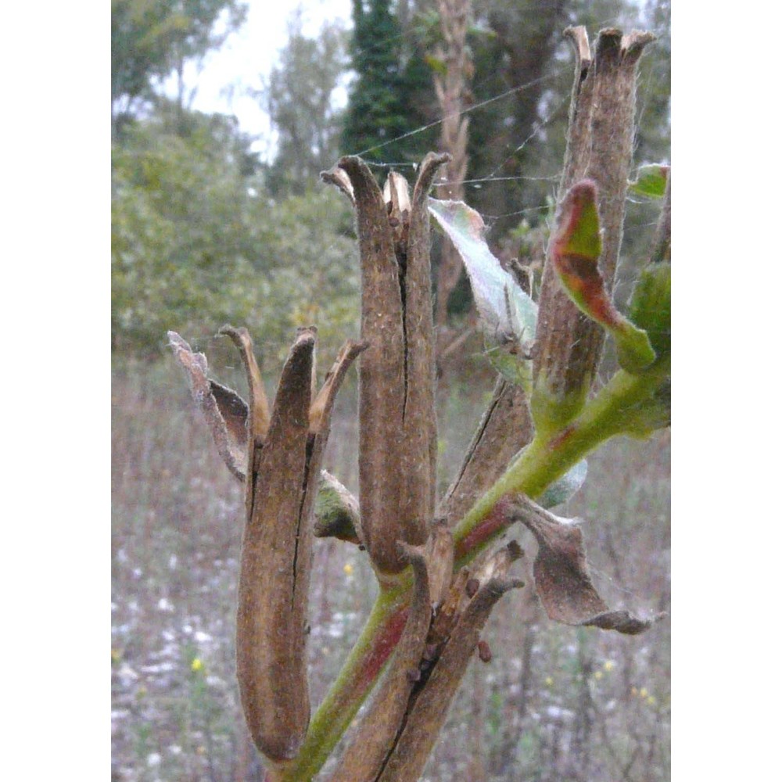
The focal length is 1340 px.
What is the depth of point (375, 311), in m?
0.097
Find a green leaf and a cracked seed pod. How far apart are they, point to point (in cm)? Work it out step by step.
Green leaf: pixel (590, 278), depth ≈ 8.4 cm
Cracked seed pod: pixel (280, 543), depth ≈ 9.5 cm
Gap across the image ≈ 2.7 cm
Depth gap = 9.5 − 8.4 = 1.1 cm
Straight-line distance = √(gap across the image² + depth gap²) = √(2.7² + 1.1²) = 2.9 cm
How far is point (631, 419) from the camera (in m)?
0.091
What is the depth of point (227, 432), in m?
0.107
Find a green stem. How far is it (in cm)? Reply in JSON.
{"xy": [468, 546], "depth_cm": 9.6}
